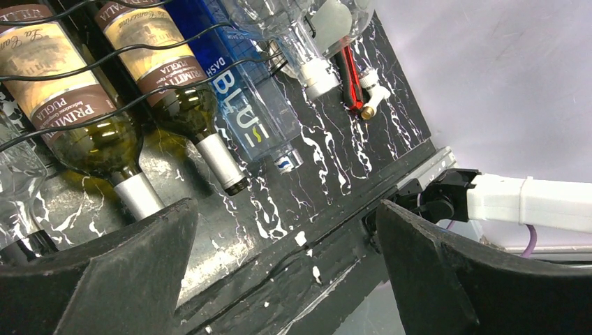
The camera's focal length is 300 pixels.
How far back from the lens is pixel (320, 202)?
47.5 centimeters

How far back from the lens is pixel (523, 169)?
65.5 centimeters

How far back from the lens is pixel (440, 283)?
8.7 centimeters

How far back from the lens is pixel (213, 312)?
34.8 centimeters

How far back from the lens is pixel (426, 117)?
75.2 centimeters

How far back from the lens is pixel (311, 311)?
41.6 centimeters

